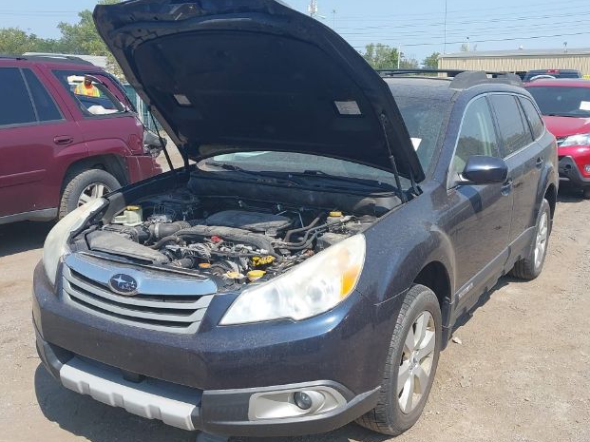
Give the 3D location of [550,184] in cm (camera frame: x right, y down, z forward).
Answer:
(233, -33, 570)

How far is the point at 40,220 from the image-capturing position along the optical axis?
6.57 metres

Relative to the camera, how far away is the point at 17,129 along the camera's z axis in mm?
6308

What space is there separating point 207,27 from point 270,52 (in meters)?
0.36

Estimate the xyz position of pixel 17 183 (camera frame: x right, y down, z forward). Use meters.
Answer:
(-2.65, -0.35, 6.23)

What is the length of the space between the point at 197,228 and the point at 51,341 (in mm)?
949

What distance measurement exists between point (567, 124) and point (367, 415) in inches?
314

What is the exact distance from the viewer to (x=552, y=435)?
3.28 metres

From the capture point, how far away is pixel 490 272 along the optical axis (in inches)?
171

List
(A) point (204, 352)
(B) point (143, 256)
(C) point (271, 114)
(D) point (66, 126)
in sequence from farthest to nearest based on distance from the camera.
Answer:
(D) point (66, 126), (C) point (271, 114), (B) point (143, 256), (A) point (204, 352)

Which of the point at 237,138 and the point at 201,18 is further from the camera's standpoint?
the point at 237,138

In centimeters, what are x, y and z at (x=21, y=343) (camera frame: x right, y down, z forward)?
(-187, 84, 444)

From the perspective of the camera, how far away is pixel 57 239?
353cm

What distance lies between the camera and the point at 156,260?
308 cm

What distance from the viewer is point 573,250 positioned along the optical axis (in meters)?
6.79

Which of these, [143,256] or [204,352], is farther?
[143,256]

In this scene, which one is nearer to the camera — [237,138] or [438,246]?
[438,246]

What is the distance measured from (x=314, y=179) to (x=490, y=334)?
71.1 inches

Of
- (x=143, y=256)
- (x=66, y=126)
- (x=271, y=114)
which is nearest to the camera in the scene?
(x=143, y=256)

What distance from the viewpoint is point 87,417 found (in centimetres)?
348

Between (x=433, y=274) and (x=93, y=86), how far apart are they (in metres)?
5.37

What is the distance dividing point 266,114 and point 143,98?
889 mm

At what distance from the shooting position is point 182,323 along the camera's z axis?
2.72 metres
